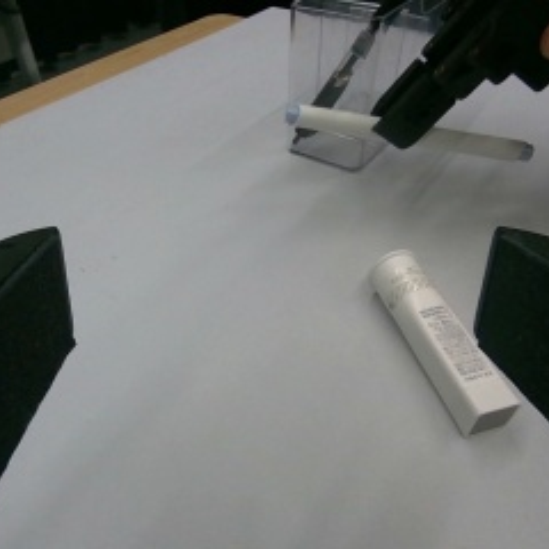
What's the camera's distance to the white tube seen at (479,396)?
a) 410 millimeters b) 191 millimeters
b
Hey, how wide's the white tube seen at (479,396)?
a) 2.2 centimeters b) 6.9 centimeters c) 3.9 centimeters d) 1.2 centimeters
a
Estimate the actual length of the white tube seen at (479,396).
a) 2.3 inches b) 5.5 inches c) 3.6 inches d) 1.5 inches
c
